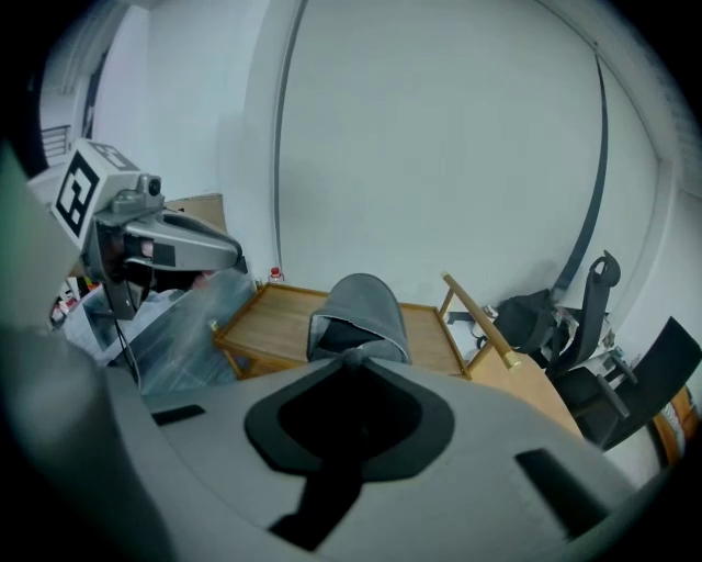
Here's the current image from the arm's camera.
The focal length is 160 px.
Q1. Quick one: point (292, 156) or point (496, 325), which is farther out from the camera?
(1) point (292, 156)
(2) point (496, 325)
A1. 2

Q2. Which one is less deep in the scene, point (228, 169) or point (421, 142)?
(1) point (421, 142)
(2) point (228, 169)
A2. 2

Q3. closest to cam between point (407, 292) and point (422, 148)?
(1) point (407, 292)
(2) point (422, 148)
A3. 2

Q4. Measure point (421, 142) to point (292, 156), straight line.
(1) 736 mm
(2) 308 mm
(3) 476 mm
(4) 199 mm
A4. 3

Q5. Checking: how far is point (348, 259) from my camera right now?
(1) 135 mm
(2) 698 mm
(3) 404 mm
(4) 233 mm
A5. 2

